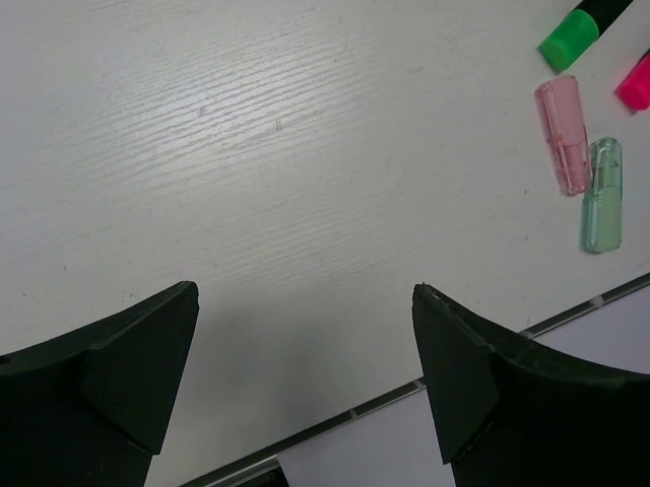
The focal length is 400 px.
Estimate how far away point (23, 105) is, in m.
0.231
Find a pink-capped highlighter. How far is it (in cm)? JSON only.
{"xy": [559, 95], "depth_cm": 27.9}
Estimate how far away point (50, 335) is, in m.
0.246
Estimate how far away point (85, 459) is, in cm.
8.0
